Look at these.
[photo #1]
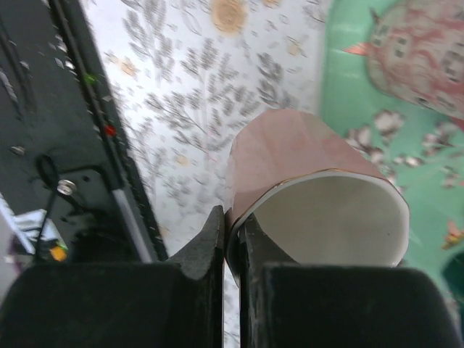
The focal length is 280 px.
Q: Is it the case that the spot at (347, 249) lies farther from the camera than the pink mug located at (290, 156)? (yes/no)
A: yes
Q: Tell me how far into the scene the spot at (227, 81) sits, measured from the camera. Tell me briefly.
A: Depth: 26.1cm.
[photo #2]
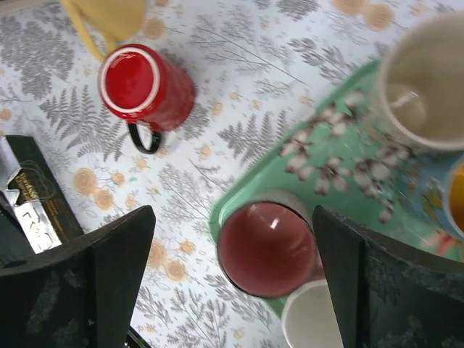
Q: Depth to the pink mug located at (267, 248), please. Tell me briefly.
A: 26.9cm.
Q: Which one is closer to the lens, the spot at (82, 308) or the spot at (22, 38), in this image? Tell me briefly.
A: Should be the spot at (82, 308).
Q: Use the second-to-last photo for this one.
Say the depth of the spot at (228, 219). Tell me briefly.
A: That's 12.6cm.
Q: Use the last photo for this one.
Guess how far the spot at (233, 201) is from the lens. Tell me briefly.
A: It's about 36.7cm away.
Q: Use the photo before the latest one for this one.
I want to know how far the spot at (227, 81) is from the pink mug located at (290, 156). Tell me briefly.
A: Just about 15.4cm.
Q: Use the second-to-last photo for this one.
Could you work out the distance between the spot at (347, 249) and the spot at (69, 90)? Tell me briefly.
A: Around 25.8cm, point to point.
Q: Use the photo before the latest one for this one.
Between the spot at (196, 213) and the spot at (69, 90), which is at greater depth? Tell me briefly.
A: Farther: the spot at (196, 213)
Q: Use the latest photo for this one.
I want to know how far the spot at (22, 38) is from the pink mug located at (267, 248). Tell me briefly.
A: roughly 47.9cm
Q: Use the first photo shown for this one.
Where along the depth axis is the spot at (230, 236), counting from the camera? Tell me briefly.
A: 11.7cm, roughly.
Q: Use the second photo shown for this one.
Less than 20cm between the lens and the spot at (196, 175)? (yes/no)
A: no
